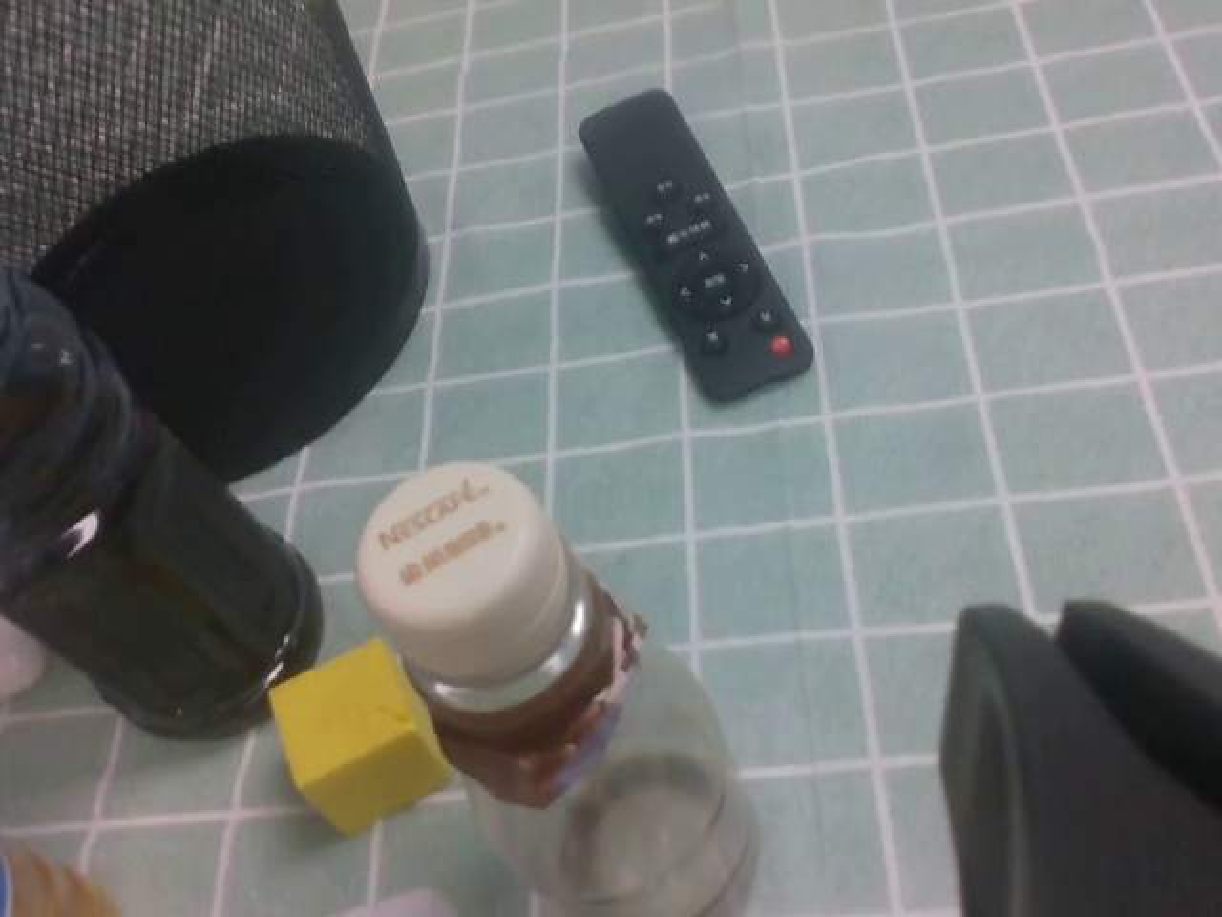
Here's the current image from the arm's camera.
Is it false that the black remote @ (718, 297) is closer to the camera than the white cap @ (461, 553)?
Yes

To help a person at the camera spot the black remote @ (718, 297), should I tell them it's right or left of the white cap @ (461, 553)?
Right

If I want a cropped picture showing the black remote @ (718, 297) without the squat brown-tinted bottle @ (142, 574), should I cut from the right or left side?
Left

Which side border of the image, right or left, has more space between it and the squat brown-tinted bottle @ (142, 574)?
Right

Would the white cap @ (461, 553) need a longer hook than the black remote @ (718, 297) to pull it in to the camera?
No

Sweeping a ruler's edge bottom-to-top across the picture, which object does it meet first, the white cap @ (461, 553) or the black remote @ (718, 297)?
The white cap

